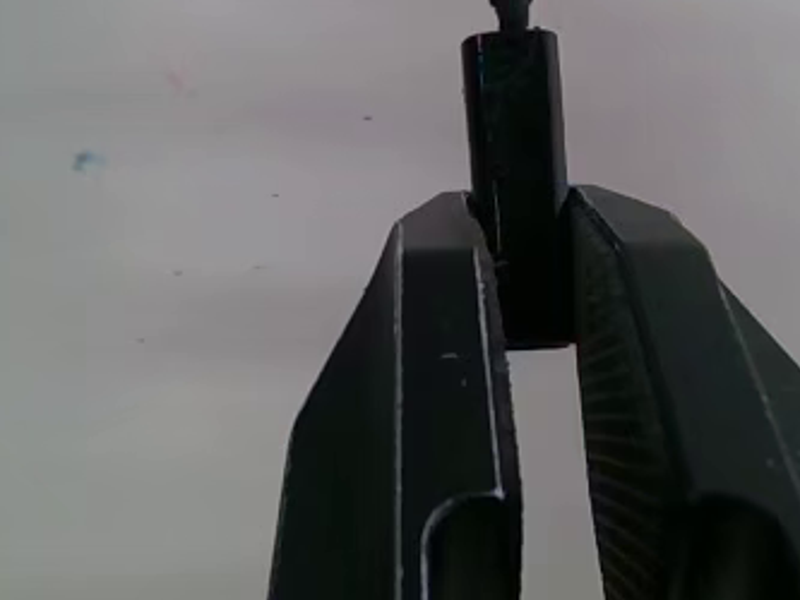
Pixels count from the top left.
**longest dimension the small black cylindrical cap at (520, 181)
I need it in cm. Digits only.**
3.4

